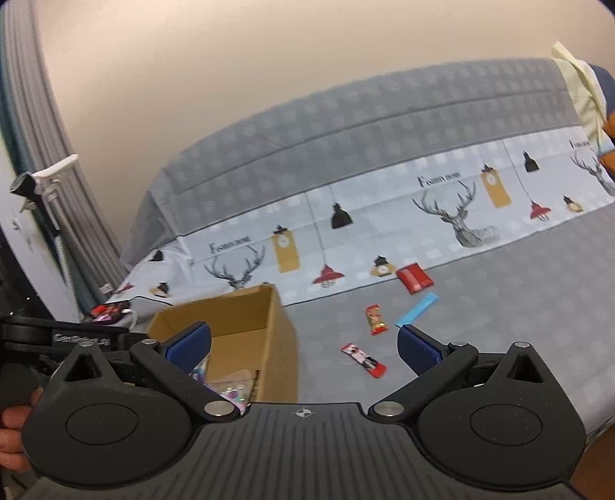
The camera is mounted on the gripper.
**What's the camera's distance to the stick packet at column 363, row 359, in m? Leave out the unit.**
0.455

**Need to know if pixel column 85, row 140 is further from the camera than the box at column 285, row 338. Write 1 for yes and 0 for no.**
1

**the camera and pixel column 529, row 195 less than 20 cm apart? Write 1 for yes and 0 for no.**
0

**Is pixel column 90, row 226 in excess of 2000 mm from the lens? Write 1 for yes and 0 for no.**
0

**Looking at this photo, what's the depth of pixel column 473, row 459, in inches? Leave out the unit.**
1.4

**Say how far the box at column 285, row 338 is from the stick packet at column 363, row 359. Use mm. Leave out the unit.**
138

